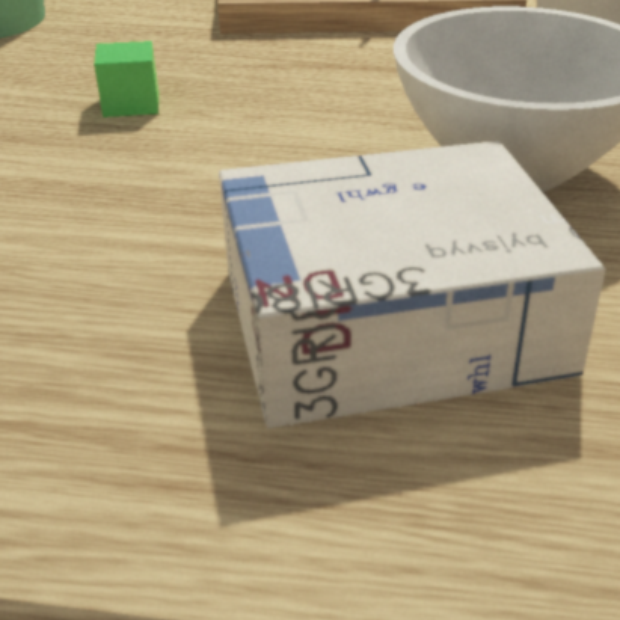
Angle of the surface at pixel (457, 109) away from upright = 14 degrees
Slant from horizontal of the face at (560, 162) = 55 degrees
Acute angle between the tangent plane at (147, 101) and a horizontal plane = 90 degrees
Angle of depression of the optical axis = 36 degrees
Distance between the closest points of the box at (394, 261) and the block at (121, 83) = 14.3 cm
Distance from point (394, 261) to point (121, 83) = 22.4 cm
